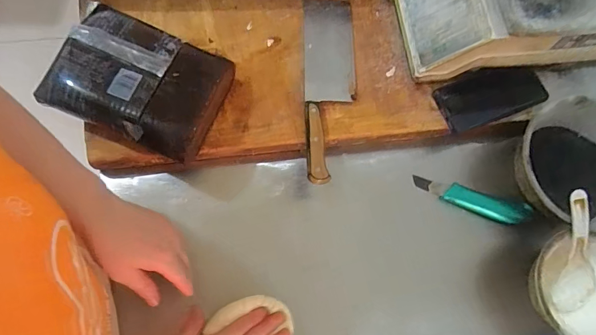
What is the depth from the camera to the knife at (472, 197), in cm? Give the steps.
Opposite edges: (413, 184), (532, 219)
True size across the view ≈ 18.0 cm
Size in pixels = sqrt((532 - 413)^2 + (219 - 184)^2) = 124 px
Focal length ≈ 370 px
Distance from the camera = focal length * true size / size in pixels = 370 * 18.0 / 124 = 53.7 cm
